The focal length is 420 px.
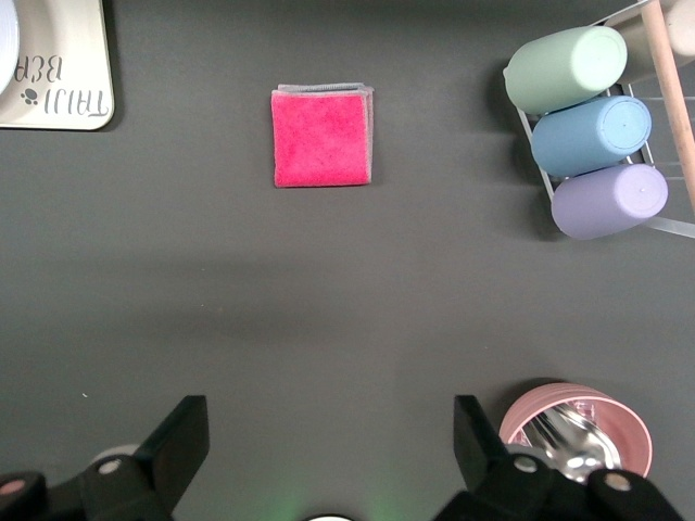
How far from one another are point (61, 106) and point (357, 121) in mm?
366

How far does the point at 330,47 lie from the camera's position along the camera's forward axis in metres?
0.498

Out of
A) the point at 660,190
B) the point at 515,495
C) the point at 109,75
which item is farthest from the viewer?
the point at 109,75

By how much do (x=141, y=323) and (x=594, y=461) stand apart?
0.657m

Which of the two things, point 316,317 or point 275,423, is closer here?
point 316,317

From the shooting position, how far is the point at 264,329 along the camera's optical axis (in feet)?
1.937

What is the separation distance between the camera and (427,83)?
0.507 metres

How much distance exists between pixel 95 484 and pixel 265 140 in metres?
0.476

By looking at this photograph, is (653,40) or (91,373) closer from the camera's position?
(653,40)

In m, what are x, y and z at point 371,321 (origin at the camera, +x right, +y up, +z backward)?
(0.030, -0.083, -0.586)

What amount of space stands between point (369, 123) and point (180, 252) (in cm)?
30.1

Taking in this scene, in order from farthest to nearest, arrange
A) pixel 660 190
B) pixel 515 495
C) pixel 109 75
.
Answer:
pixel 109 75 > pixel 660 190 > pixel 515 495

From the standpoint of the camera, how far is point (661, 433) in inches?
24.66

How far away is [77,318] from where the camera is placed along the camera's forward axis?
1.943 ft

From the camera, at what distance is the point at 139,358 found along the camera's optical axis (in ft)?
1.988

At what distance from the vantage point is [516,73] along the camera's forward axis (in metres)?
0.435

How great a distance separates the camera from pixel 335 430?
24.74 inches

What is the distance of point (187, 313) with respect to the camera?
586 mm

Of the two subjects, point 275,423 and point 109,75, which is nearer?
point 109,75

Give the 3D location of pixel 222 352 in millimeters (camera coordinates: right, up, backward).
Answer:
(-184, -129, -601)

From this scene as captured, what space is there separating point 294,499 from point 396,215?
1.555ft

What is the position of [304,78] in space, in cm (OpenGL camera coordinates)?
(-5.6, 22.2, -50.6)

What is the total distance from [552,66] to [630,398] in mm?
499
